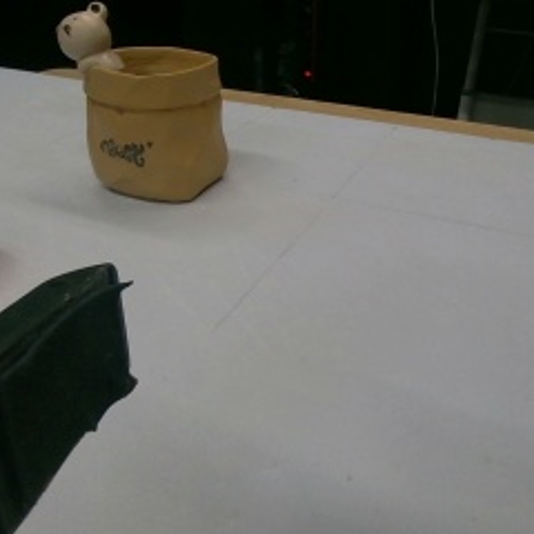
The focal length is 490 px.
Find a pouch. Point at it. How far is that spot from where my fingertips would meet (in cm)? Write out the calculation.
Where the fingertips would meet: at (360, 294), depth ≈ 11.2 cm
Pouch: at (154, 123), depth ≈ 26.8 cm
Ahead = object depth - fingertip depth = 26.8 - 11.2 = 15.6 cm
Right of the fingertips ≈ -10.2 cm
Down from the fingertips ≈ -8.6 cm
Total distance = √(ahead² + right² + down²) = √(15.6² + (-10.2)² + (-8.6)²) = 20.5 cm
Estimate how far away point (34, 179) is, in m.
0.322
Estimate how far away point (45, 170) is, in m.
0.335
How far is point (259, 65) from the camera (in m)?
1.702
